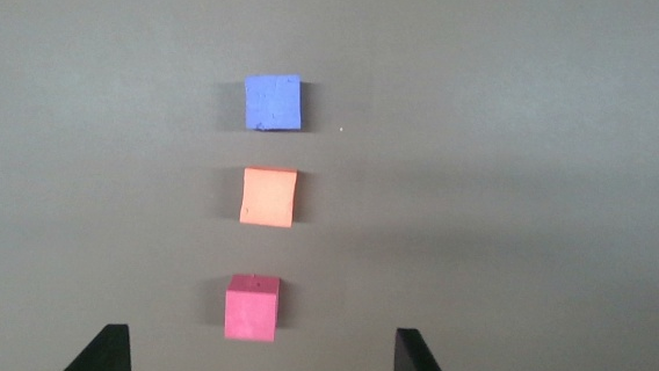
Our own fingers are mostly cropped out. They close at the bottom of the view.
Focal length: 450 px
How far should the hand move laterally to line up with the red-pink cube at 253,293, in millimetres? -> left by 35 mm
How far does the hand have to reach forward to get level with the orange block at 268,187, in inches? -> roughly 14.0 in
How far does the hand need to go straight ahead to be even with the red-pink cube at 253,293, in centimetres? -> roughly 35.8 cm
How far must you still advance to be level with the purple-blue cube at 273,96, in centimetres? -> roughly 34.6 cm
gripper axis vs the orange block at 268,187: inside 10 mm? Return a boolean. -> false
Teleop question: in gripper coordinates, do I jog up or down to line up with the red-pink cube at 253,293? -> down
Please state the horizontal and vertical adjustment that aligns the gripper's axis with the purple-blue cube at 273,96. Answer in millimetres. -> left by 10 mm, up by 128 mm
